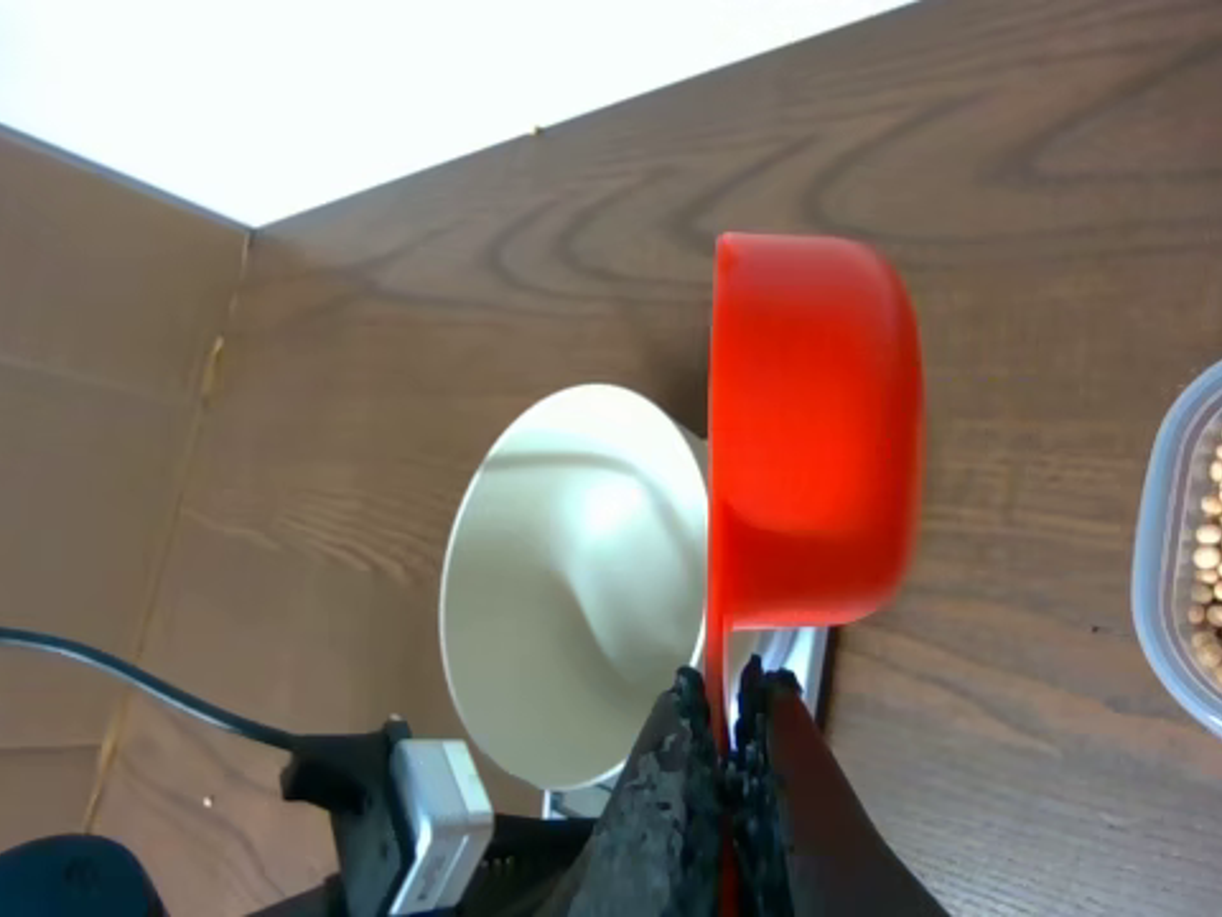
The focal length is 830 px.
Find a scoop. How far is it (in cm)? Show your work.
Position in the image: (818, 352)
Endpoints: (710, 488), (919, 491)
Size in the image = sqrt((919 - 710)^2 + (491 - 488)^2) = 209 px
True size: about 2.5 cm
Distance = focal length * true size / size in the image = 830 * 2.5 / 209 = 9.9 cm
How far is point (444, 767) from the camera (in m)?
0.28
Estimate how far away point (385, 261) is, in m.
0.74
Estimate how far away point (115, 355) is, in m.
0.88
